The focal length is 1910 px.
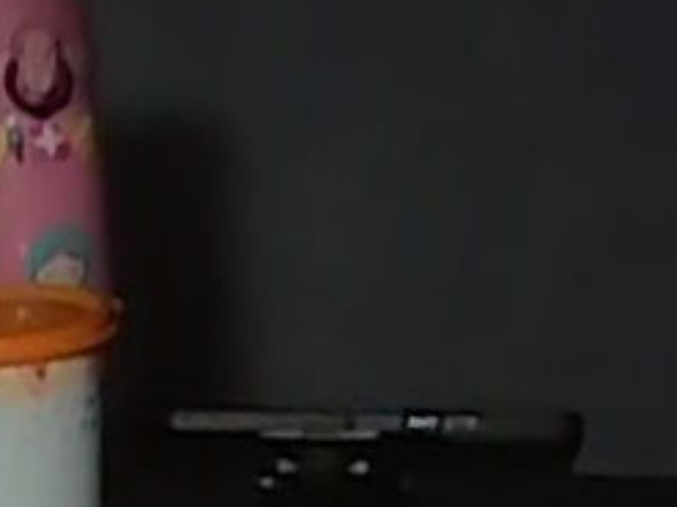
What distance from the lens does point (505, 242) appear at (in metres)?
1.211

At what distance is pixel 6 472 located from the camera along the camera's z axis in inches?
23.89

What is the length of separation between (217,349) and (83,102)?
0.693 meters

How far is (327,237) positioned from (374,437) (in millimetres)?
515

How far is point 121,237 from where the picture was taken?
1.276 metres

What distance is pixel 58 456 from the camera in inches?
24.24

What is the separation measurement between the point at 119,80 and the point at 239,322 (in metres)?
0.252

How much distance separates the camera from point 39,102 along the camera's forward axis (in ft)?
2.205

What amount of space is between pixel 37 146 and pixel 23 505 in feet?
0.449

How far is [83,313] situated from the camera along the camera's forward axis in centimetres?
64.1

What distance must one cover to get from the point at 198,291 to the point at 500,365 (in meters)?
0.226

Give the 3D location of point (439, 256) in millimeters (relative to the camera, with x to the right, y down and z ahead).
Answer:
(65, 2, 1257)

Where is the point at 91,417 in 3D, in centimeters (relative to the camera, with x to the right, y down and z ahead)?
(-8.0, 5.3, 61.8)

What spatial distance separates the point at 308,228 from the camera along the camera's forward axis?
1230 mm

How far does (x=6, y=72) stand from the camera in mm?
672

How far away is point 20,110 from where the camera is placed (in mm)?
674

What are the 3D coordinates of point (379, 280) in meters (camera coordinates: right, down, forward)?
(0.026, 0.018, 1.276)

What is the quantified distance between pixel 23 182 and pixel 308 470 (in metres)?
0.157
